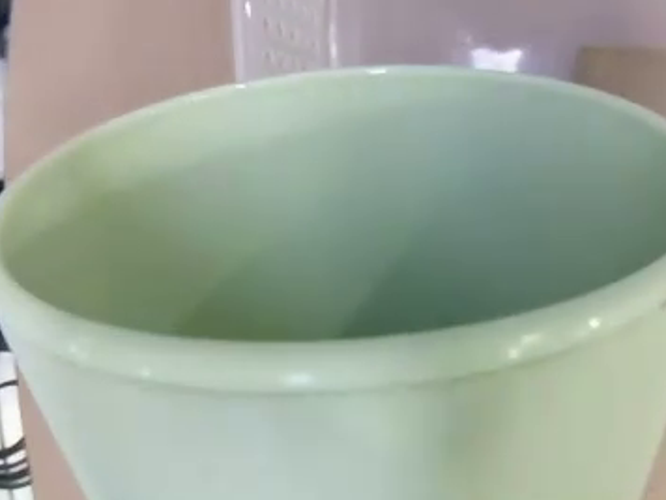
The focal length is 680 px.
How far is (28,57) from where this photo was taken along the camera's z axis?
341 mm

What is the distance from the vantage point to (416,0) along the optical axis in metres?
0.288

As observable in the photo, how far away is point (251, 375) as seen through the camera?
4.6cm

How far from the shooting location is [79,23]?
333 mm

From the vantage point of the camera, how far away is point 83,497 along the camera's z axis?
340mm

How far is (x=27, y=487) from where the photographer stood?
1.723 ft

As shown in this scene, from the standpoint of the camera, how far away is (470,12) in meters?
0.281

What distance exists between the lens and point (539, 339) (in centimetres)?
4.7

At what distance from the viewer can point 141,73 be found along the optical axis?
323mm
